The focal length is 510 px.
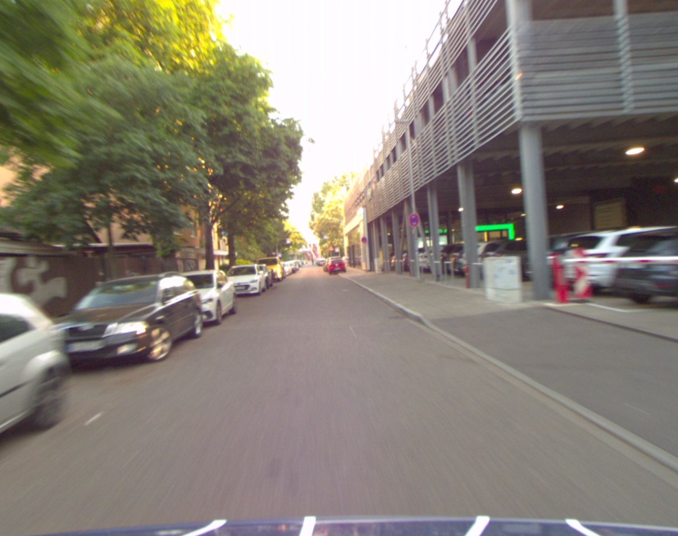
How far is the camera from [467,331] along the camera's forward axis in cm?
1037

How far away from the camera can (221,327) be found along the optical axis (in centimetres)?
1341

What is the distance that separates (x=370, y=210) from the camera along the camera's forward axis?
144ft

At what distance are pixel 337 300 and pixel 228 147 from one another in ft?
25.3

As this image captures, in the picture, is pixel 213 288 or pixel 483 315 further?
pixel 213 288

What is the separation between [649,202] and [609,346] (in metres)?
30.8

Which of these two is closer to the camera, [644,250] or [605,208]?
[644,250]

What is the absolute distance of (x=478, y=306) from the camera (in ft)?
44.0

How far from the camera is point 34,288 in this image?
12422mm

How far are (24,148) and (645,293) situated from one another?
10.7 m

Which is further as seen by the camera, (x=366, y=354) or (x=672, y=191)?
(x=672, y=191)

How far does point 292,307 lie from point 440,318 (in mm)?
6511

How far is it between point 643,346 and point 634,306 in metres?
3.70

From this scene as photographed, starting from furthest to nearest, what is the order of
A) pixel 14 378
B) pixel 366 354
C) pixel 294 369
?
pixel 366 354
pixel 294 369
pixel 14 378

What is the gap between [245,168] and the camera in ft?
73.5

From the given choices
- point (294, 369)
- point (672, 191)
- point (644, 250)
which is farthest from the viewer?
point (672, 191)

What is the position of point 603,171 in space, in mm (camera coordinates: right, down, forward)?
(14203, -5253, 28521)

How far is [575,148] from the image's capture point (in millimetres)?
21981

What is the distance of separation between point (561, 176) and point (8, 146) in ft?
90.3

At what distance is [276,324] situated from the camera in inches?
519

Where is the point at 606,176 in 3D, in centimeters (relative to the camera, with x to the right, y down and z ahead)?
(1444, -498, 2858)

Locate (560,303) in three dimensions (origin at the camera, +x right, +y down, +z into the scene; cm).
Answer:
(484, 77, 1157)

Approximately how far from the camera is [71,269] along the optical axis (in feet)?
47.3
